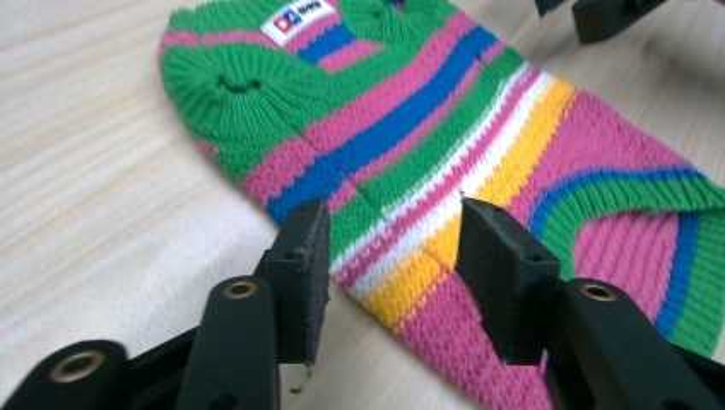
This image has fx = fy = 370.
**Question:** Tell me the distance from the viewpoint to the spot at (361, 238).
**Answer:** About 0.14 metres

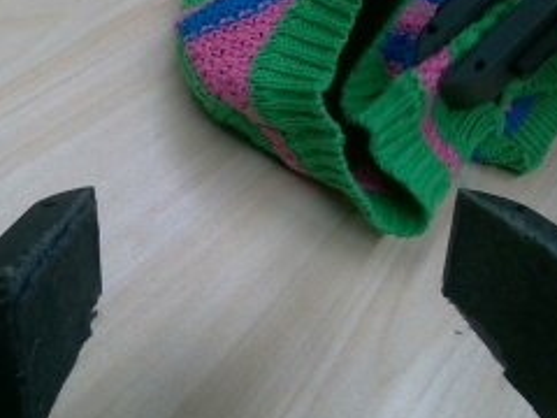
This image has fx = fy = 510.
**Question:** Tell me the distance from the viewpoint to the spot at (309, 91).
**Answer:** About 0.14 metres

